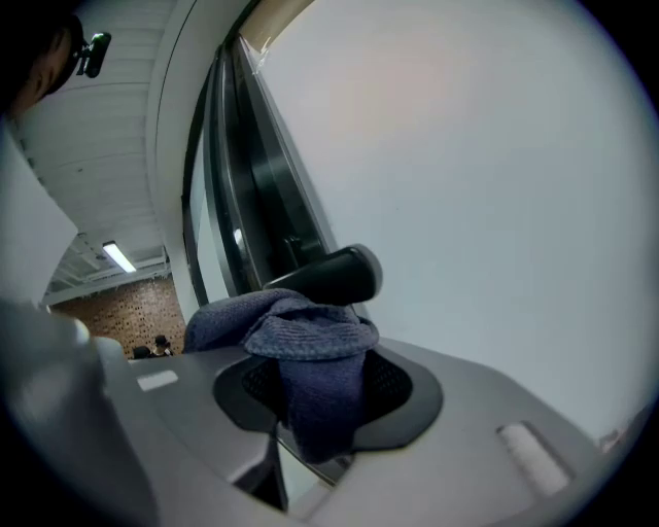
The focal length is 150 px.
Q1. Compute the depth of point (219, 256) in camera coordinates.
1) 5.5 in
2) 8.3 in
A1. 2

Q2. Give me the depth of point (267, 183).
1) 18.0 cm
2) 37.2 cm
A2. 1

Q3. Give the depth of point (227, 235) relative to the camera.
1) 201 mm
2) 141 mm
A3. 1

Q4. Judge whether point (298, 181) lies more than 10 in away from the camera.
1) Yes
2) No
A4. 2

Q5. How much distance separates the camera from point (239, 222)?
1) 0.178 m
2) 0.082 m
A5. 1

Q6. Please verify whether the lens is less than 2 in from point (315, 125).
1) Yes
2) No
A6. 2

